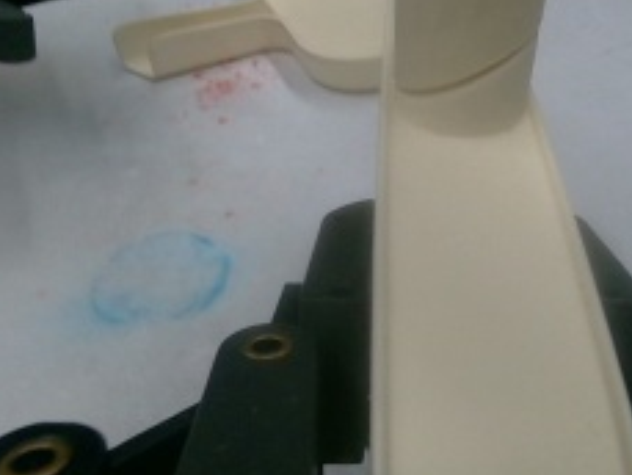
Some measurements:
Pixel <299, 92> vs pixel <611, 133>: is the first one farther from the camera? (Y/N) Y
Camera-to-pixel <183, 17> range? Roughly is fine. 13 inches
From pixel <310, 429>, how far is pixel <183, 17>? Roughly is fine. 12 inches
